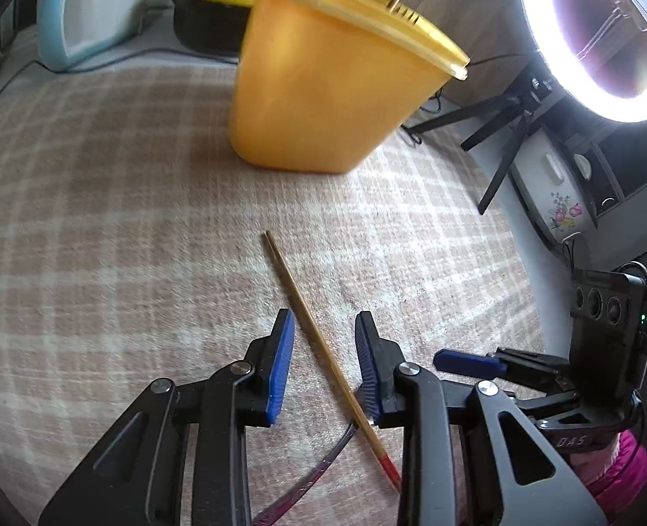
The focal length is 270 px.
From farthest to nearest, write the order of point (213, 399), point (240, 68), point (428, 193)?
point (428, 193)
point (240, 68)
point (213, 399)

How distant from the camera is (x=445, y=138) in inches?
14.10

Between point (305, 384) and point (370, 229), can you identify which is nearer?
point (305, 384)

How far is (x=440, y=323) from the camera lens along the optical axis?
21.4 cm

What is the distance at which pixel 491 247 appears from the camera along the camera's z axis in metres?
0.301

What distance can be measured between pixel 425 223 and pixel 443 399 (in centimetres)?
21.5

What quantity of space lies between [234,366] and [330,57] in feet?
0.457

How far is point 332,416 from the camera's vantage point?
14.8cm

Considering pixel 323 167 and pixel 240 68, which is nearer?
pixel 240 68

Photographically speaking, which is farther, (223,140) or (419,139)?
(419,139)

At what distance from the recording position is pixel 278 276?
16.7 cm

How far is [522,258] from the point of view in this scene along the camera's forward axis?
34.5 centimetres

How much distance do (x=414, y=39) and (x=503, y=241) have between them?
0.329 metres

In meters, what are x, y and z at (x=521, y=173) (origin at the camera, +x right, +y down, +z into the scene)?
(0.419, -0.183, 0.424)

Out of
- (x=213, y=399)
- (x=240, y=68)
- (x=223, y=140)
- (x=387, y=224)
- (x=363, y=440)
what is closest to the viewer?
(x=213, y=399)

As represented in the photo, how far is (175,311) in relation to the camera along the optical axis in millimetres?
132

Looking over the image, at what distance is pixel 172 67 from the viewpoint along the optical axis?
186mm

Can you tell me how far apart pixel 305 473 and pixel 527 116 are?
41.1cm

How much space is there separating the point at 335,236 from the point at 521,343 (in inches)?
11.42

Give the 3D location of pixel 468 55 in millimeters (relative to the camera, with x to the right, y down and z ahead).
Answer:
(301, -423, 360)

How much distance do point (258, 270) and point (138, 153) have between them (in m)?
0.127

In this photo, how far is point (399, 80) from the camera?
0.120 meters

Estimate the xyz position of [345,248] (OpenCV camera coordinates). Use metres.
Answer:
(0.016, -0.010, 0.197)
